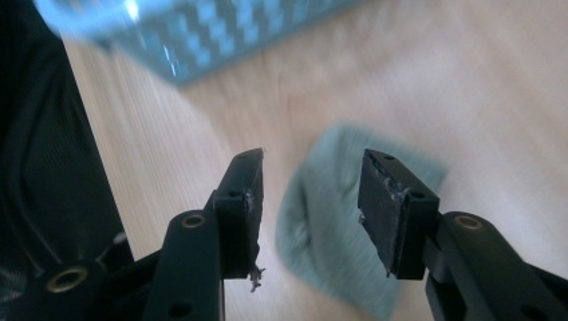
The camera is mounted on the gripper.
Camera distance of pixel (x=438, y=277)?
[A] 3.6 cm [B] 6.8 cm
B

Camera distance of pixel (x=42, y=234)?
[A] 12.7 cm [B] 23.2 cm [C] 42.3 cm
B

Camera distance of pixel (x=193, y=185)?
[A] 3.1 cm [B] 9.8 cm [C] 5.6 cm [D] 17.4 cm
D

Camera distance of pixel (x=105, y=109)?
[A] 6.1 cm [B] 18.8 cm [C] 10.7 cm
B

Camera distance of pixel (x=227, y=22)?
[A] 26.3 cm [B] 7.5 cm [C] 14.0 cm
C

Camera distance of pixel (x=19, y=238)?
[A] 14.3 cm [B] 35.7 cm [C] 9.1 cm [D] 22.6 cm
D

